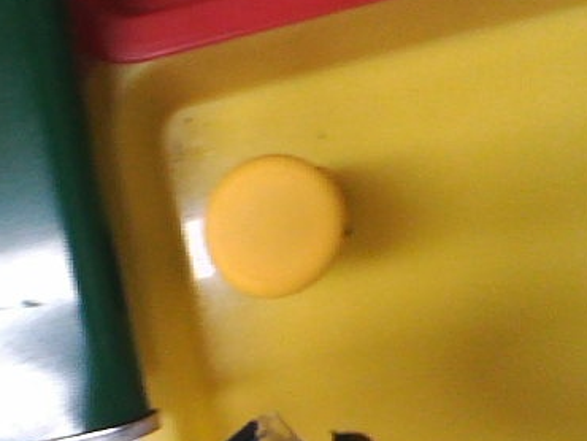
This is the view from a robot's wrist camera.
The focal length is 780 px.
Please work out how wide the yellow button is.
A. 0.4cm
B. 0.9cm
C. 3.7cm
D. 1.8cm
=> C. 3.7cm
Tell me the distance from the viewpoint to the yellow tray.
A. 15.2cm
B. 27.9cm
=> B. 27.9cm
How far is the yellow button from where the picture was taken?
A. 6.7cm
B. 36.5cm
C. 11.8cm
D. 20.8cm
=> D. 20.8cm
